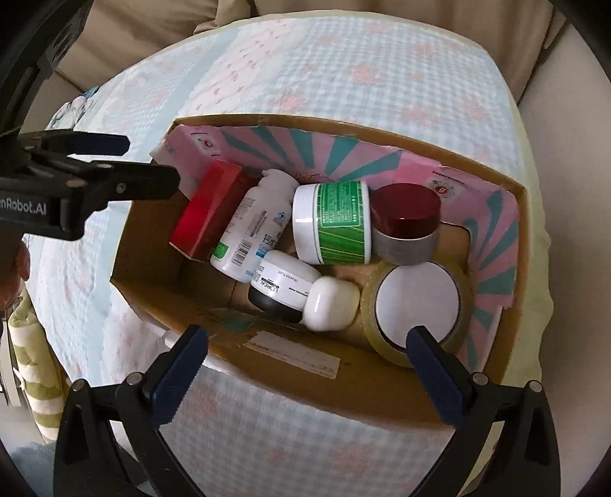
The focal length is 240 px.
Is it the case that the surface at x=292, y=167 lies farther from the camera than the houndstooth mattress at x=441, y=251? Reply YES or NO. I can't spot any houndstooth mattress.
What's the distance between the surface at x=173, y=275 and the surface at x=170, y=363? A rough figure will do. Around 19 cm.
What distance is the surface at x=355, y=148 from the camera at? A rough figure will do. Around 15 cm.
